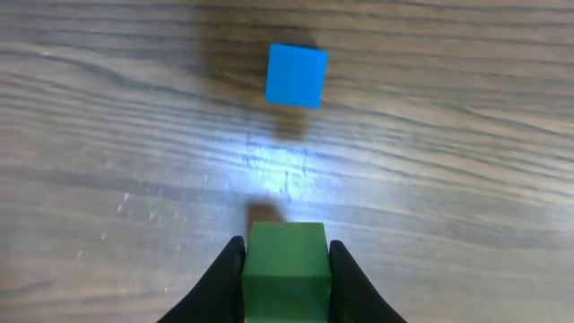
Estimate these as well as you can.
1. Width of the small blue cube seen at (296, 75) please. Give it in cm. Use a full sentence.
The small blue cube seen at (296, 75) measures 2.7 centimetres across.
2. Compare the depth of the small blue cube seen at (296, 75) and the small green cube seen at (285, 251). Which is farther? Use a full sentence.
Looking at the small blue cube seen at (296, 75) and the small green cube seen at (285, 251), the one further back is the small blue cube.
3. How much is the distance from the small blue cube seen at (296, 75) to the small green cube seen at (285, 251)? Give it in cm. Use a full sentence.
From the small blue cube seen at (296, 75) to the small green cube seen at (285, 251) it is 8.4 centimetres.
